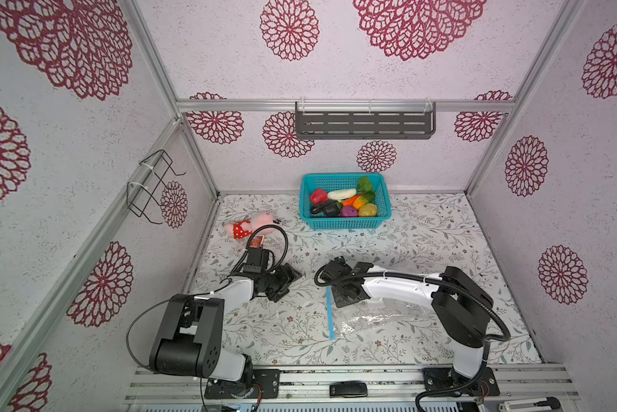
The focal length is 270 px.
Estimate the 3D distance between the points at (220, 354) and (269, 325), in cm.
32.7
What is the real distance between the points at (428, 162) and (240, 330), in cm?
97.9
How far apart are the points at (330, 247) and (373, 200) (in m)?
0.301
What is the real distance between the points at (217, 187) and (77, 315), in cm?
74.8
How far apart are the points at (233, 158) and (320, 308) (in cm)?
71.5
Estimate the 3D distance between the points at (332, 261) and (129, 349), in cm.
45.0
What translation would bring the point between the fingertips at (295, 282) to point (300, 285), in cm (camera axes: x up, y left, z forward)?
-1.4, -1.5, 2.2
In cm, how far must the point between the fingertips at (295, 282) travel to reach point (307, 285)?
4.8
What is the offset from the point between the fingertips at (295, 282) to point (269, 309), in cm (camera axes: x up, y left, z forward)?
-8.1, 8.0, -3.5
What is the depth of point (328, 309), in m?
0.890
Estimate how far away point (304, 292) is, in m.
0.928
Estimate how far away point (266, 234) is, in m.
1.070
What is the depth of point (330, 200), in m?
1.187
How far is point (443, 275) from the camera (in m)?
0.517
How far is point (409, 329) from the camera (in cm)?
85.2
